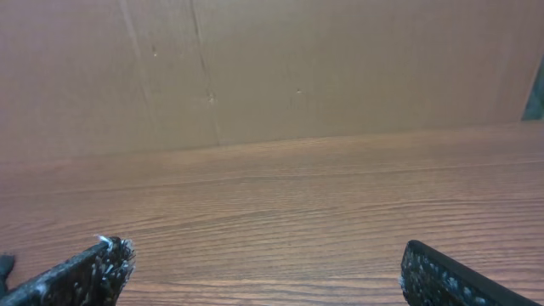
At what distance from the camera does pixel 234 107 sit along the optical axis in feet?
1.991

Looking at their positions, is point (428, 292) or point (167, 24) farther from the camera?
point (167, 24)

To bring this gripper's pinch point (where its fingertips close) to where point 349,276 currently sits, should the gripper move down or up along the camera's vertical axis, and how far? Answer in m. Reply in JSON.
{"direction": "down", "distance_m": 0.097}

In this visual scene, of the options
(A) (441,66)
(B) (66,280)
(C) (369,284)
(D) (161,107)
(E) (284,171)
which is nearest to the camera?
(B) (66,280)

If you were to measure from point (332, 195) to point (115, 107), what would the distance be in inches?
20.48

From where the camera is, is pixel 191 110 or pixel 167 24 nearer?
pixel 167 24

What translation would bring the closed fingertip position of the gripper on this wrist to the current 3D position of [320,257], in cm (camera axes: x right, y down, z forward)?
(5.8, 8.7, 22.1)

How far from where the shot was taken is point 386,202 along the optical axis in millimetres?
391

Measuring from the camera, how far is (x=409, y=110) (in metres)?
0.584

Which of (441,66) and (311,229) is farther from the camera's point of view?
(441,66)

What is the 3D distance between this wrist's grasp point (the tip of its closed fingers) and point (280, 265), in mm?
239

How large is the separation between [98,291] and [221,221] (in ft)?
1.059

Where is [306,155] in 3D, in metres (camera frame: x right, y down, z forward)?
(0.073, 0.007, 0.551)

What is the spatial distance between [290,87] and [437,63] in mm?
293

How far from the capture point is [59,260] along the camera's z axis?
1.190ft

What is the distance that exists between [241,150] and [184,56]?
0.752ft

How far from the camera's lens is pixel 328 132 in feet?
2.025

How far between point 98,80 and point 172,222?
0.399m

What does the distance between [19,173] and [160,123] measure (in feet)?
1.164

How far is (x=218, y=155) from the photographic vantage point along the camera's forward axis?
0.600 metres

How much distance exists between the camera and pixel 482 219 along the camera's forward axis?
33.9cm

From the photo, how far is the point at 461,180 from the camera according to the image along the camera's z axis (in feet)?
1.364

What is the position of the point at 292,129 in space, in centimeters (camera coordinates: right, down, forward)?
(5.2, -4.9, 62.0)

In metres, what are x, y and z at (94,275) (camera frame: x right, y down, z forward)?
(-0.050, 0.035, 0.078)

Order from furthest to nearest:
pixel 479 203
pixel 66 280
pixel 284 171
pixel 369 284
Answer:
pixel 284 171 > pixel 479 203 > pixel 369 284 > pixel 66 280

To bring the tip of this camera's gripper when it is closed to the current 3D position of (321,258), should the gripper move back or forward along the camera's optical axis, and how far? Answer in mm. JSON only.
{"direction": "forward", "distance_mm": 220}

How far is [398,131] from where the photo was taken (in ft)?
1.969
